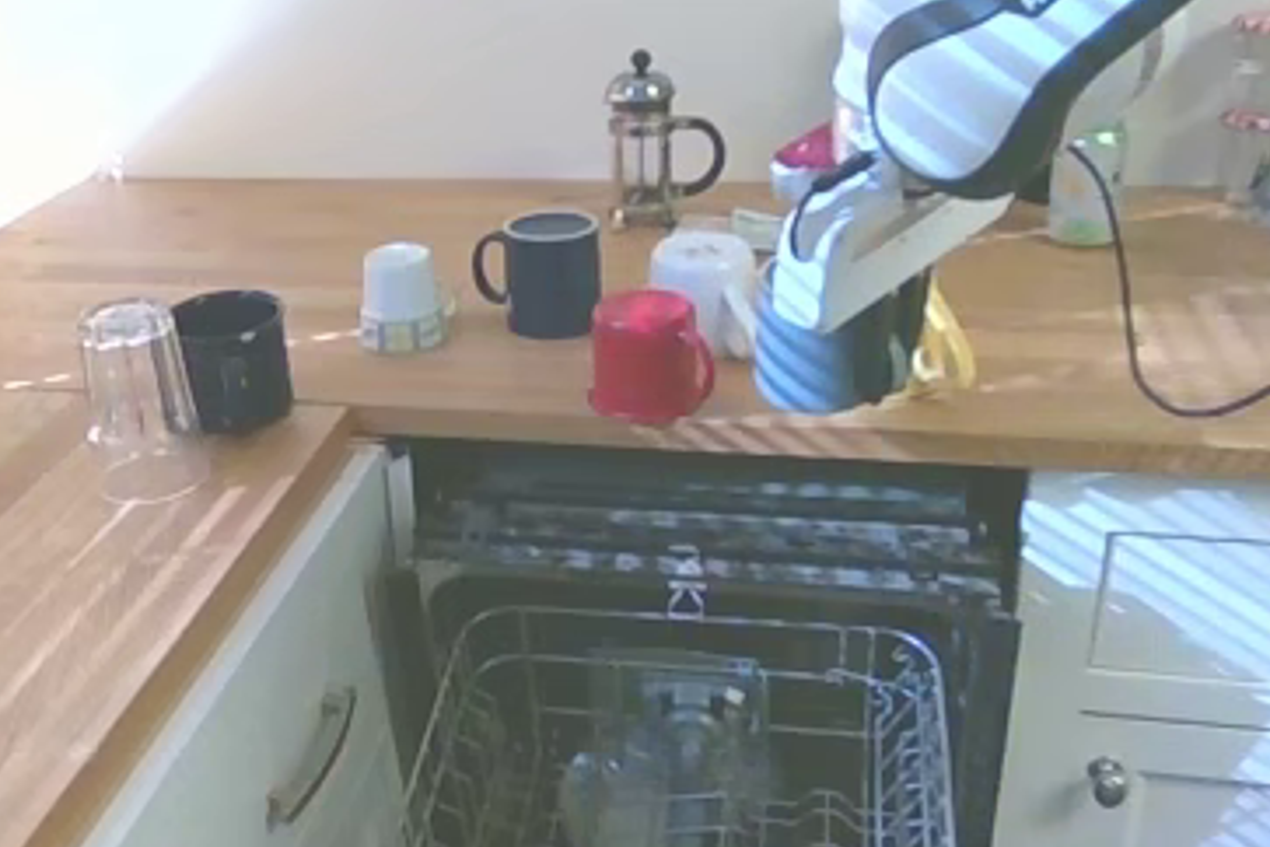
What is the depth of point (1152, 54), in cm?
67.4
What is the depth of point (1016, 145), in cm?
63.1
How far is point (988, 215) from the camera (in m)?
0.88
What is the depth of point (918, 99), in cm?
64.6
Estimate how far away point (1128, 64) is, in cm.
66.3
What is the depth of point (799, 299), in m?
0.81
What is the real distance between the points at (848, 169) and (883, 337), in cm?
14.5
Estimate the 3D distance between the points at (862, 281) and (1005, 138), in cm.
19.8
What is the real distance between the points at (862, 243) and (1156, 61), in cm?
18.3
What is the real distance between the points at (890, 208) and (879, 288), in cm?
5.4
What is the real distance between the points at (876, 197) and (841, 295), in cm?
5.9
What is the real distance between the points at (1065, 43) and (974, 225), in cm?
29.3
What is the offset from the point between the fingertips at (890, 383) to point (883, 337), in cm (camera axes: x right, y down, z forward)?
-1.7, -3.0, -3.8
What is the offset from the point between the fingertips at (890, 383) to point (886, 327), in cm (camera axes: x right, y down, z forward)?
-1.8, -3.6, -4.7
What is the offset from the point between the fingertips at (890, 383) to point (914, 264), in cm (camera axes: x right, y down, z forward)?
-1.1, -7.4, -7.8
